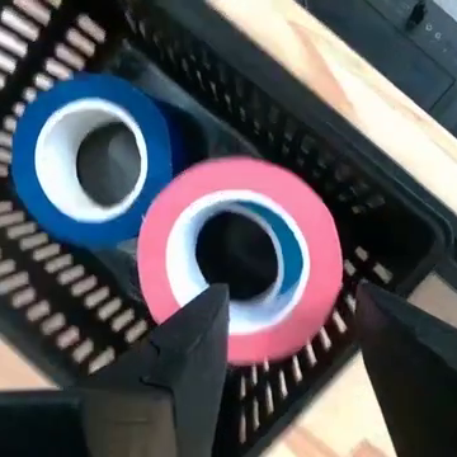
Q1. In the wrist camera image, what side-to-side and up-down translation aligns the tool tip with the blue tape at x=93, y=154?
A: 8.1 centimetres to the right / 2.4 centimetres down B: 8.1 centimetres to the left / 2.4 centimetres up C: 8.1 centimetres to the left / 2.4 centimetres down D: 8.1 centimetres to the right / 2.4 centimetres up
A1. B: 8.1 centimetres to the left / 2.4 centimetres up

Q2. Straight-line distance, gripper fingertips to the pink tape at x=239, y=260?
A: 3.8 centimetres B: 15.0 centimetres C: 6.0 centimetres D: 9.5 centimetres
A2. C: 6.0 centimetres

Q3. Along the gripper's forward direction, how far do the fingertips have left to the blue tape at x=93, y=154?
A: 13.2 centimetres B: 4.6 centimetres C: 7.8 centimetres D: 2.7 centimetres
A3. C: 7.8 centimetres

